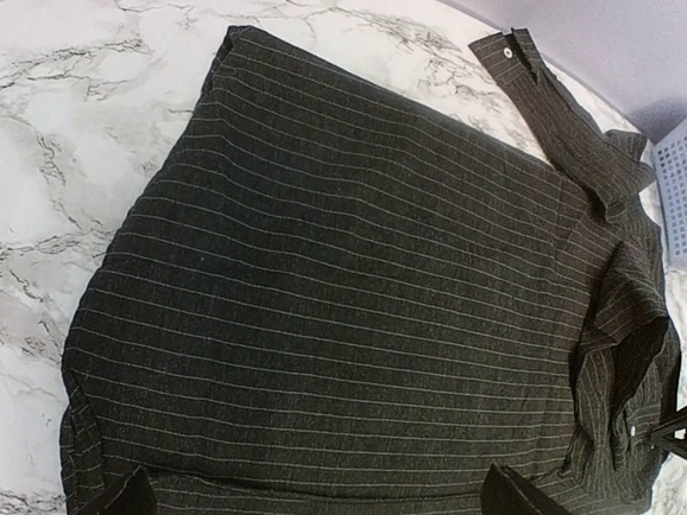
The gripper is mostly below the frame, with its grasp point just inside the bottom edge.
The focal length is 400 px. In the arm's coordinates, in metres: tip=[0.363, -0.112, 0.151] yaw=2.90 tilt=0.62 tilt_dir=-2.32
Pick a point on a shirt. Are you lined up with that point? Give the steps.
Shirt: at (355, 305)
Going straight down, the gripper lands at: (240, 407)
Gap right in the image ≈ 0.074 m
Gap up in the image ≈ 0.059 m
Image right, in the arm's axes = (cos(yaw), sin(yaw)) = (cos(2.90), sin(2.90)) = (-0.971, 0.239)
Image up, in the arm's axes = (-sin(yaw), cos(yaw)) = (-0.239, -0.971)
Move = gap right × image right + gap up × image up = 0.074 × (-0.971, 0.239) + 0.059 × (-0.239, -0.971) = (-0.086, -0.040) m
Goal = tip + move = (0.363, -0.112) + (-0.086, -0.040) = (0.277, -0.152) m
Length of the move = √((-0.086)² + (-0.040)²) = 0.095 m
Lined up (within 0.02 m)? 0.095 ≥ 0.02, so no
